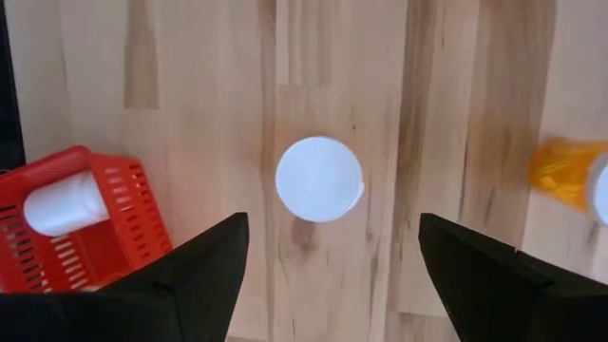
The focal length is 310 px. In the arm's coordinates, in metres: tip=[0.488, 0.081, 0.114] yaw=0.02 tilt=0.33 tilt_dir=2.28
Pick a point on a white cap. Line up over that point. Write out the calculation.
White cap: at (319, 179)
Spot straight below the gripper: (351, 196)
Offset right in the picture ≈ -0.017 m
Offset up in the picture ≈ 0.008 m
Picture right, in the arm's axes = (cos(yaw), sin(yaw)) = (cos(0.02), sin(0.02)) = (1.000, 0.020)
Picture up, in the arm's axes = (-sin(yaw), cos(yaw)) = (-0.020, 1.000)
Move = offset right × picture right + offset up × picture up = -0.017 × (1.000, 0.020) + 0.008 × (-0.020, 1.000) = (-0.017, 0.008) m
New position = tip + move = (0.488, 0.081) + (-0.017, 0.008) = (0.471, 0.089) m
Distance to move = √((-0.017)² + 0.008²) = 0.019 m
Lined up to begin with (within 0.02 m)? 0.019 < 0.02, so yes
